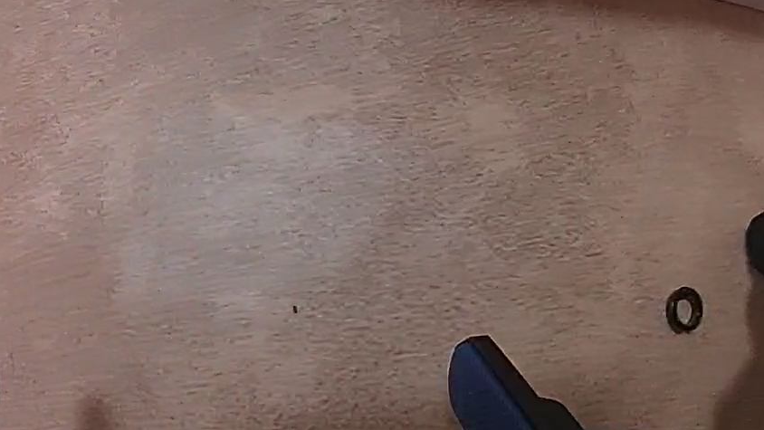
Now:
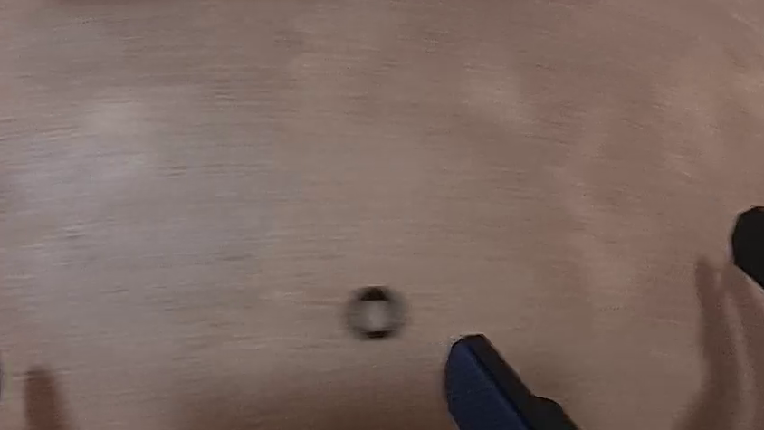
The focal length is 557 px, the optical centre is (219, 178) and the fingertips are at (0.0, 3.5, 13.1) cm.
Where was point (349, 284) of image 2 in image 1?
[667, 285]
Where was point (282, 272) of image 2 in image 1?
[621, 270]
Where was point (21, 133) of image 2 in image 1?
[402, 119]
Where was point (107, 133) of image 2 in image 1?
[486, 130]
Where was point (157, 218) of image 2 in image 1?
[530, 213]
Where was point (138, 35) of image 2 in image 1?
[503, 42]
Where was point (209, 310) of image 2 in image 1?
[568, 298]
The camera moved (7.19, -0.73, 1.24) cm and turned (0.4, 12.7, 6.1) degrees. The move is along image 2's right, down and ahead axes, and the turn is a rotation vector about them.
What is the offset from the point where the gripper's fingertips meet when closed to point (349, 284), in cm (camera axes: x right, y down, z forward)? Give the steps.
Same point in image 1: (667, 285)
Lens distortion: too large to triangulate
Depth ≈ 13.7 cm
Right of the camera = (x - centre x) · depth / focal length = (349 - 219) · 13.7 / 557 = 3.2 cm
Down from the camera = (y - centre y) · depth / focal length = (284 - 178) · 13.7 / 557 = 2.6 cm
From the fingertips = (right, down, depth) - fingertips = (3.2, 2.6, 13.7) - (0.0, 3.5, 13.1) = (3.2, -0.9, 0.6) cm
Between the fingers? maybe
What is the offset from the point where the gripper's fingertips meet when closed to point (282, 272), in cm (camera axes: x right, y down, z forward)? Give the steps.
Same point in image 1: (621, 270)
Lens distortion: too large to triangulate
Depth ≈ 13.8 cm
Right of the camera = (x - centre x) · depth / focal length = (282 - 219) · 13.8 / 557 = 1.6 cm
Down from the camera = (y - centre y) · depth / focal length = (272 - 178) · 13.8 / 557 = 2.3 cm
From the fingertips = (right, down, depth) - fingertips = (1.6, 2.3, 13.8) - (0.0, 3.5, 13.1) = (1.6, -1.2, 0.7) cm
Between the fingers? maybe
